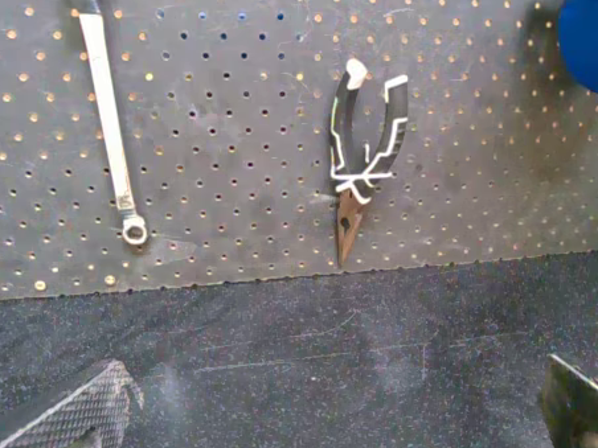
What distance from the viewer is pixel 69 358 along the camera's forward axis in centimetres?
29.9

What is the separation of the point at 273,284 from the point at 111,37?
21.7cm

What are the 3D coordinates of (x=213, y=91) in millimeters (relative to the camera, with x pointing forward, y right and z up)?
(303, -59, 92)

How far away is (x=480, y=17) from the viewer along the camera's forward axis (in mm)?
306

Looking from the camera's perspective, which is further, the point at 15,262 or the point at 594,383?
the point at 15,262

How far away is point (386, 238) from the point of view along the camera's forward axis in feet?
1.230

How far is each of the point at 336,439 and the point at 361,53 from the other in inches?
10.05

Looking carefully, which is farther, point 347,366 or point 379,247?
point 379,247

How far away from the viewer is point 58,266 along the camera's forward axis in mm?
344

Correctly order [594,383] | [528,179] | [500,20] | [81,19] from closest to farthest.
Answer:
[594,383] < [81,19] < [500,20] < [528,179]

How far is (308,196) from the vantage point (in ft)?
1.140

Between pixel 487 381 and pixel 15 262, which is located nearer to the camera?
pixel 487 381

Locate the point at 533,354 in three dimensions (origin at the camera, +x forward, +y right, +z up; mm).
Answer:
(299, 171, -95)

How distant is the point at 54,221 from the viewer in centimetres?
32.8

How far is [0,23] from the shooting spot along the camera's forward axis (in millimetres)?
270

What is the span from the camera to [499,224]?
0.381m

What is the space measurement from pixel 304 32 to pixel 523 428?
0.952 ft

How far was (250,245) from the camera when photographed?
0.359 metres

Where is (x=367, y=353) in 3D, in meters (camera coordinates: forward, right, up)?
(0.302, 0.049, -0.092)

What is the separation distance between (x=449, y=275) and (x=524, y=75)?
179 mm

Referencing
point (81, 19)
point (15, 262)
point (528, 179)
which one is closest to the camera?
point (81, 19)

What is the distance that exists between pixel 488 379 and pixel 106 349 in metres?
0.265

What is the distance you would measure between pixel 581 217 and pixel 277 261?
0.288 metres
